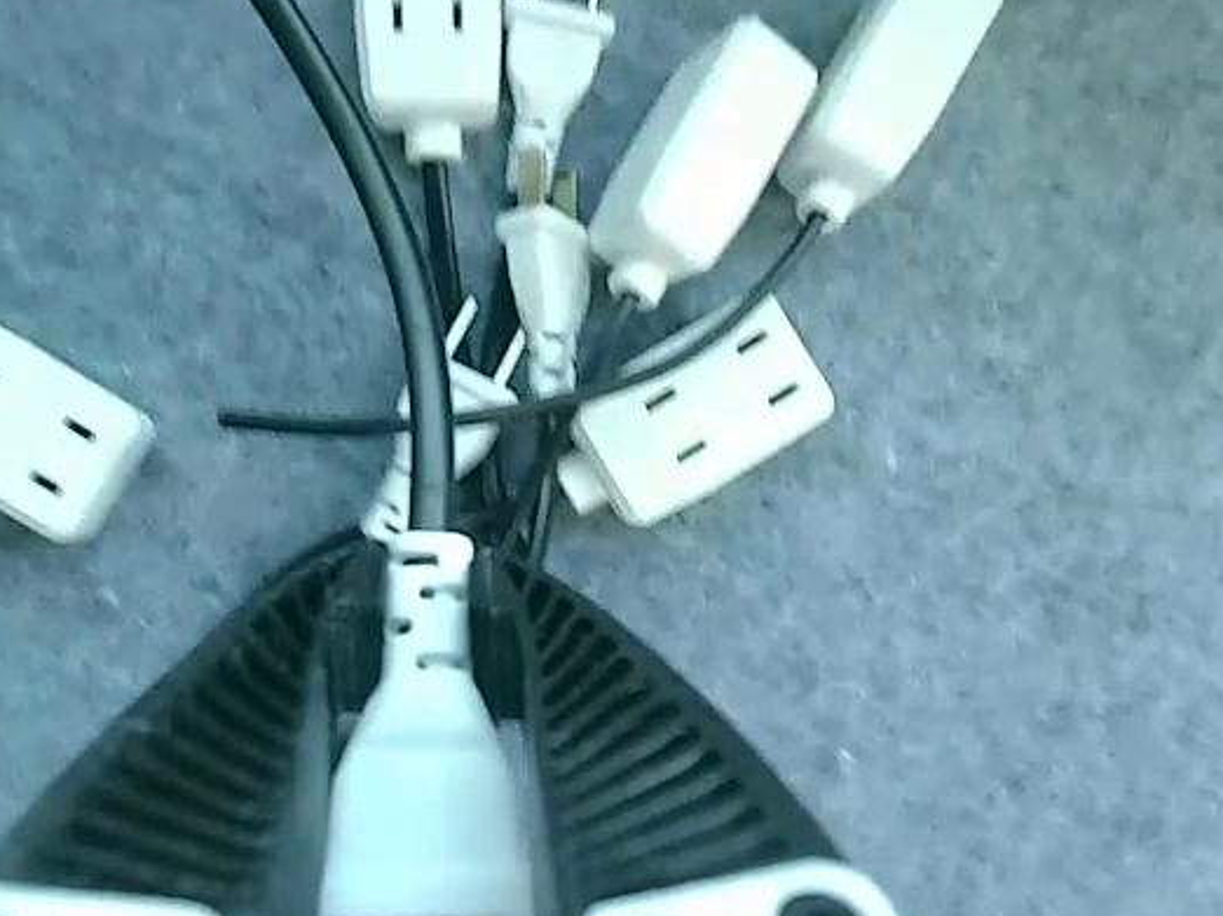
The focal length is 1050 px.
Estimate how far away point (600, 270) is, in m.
0.223
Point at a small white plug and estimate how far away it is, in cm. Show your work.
Pixel: (558, 38)
Endpoints: (507, 64), (596, 64)
Size in pixels = 596 - 507 = 89 px
Real size: about 1.9 cm
Distance = focal length * real size / size in pixels = 1050 * 1.9 / 89 = 22.4 cm
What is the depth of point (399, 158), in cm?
22.7
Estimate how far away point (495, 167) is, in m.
0.229
